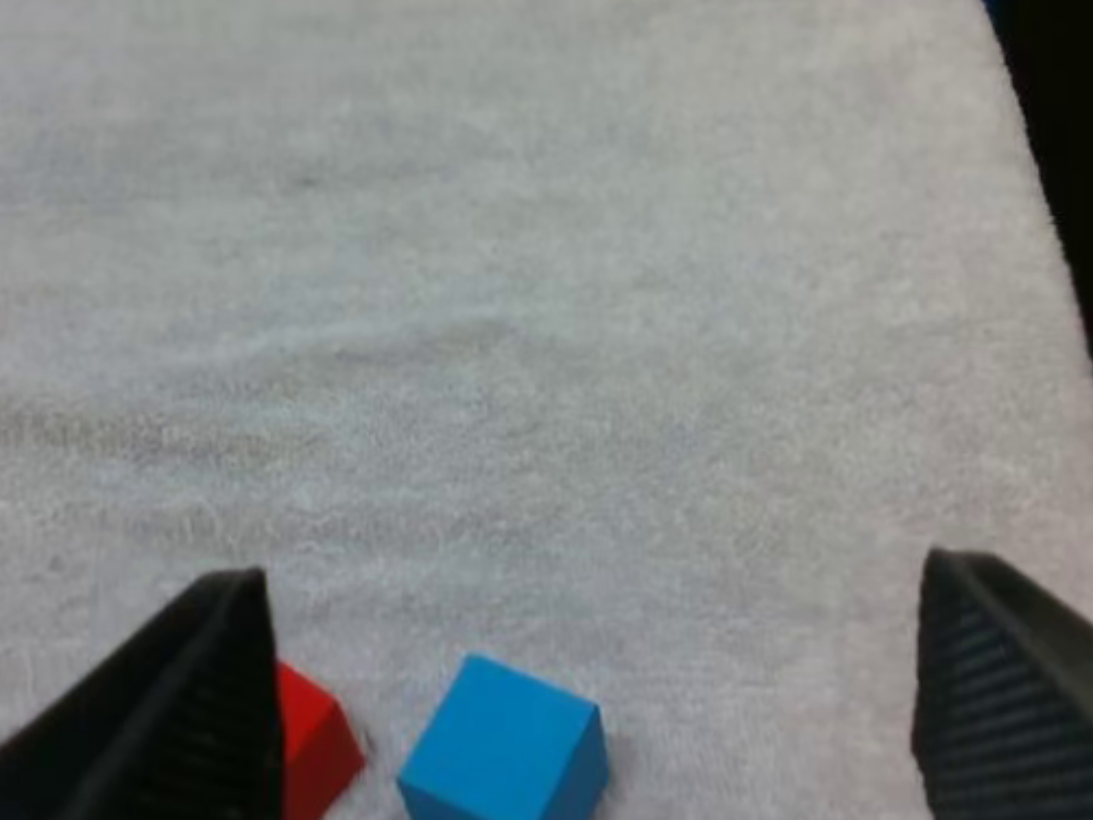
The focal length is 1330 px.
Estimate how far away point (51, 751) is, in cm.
8.6
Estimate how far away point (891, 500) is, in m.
0.417
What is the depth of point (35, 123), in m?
0.580
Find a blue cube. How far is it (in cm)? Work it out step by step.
Pixel: (500, 784)
Edge pixels: (423, 733), (589, 812)
Apparent span = √((589 - 423)² + (812 - 733)²) = 184 px
Real span ≈ 4.9 cm
Distance = focal length × real span / apparent span = 1330 × 4.9 / 184 = 35.4 cm
